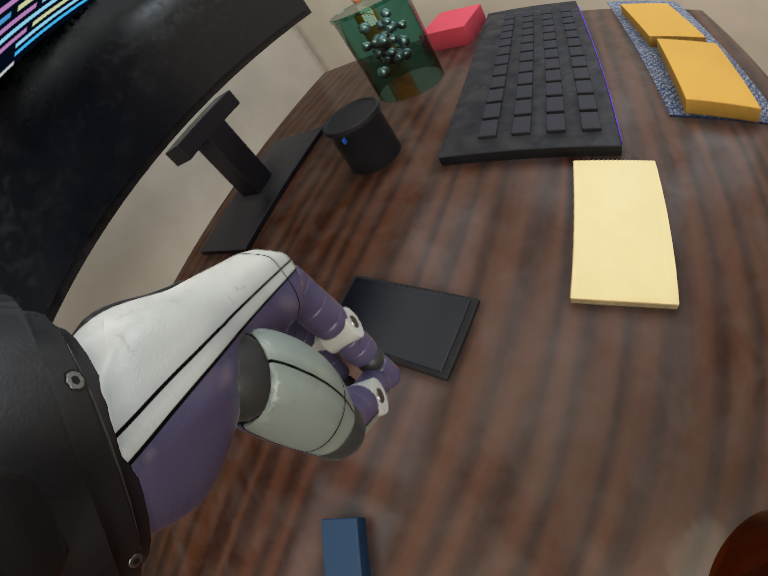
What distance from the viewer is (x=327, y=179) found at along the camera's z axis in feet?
2.082

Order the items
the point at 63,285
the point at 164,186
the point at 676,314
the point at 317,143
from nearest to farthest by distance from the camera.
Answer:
1. the point at 676,314
2. the point at 63,285
3. the point at 317,143
4. the point at 164,186

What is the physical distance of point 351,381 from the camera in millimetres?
168

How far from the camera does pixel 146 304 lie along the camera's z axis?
0.207 feet

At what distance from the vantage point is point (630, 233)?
0.994 ft

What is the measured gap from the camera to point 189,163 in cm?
134.5

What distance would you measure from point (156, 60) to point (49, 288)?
44.1 centimetres

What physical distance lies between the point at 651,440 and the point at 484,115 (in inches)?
18.90

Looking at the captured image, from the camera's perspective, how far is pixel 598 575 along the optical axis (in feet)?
0.573

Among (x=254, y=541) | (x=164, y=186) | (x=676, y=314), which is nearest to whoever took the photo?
(x=676, y=314)

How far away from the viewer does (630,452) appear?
0.217 metres

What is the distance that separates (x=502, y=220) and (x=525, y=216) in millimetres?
28

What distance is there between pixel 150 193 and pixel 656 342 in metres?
1.589

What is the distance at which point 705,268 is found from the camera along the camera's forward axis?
0.252 m

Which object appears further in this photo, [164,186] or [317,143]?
[164,186]

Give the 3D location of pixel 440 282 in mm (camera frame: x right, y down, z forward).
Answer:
(63, -6, 396)

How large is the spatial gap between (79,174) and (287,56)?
5.816 feet

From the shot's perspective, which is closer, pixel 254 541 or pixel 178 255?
pixel 254 541

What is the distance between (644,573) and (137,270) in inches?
62.69

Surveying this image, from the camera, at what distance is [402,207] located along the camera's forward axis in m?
0.494

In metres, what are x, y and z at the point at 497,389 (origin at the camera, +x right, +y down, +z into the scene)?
(0.102, 0.092, 0.303)

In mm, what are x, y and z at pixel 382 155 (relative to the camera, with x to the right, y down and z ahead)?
(-2, -215, 554)

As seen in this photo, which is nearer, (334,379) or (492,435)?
(334,379)
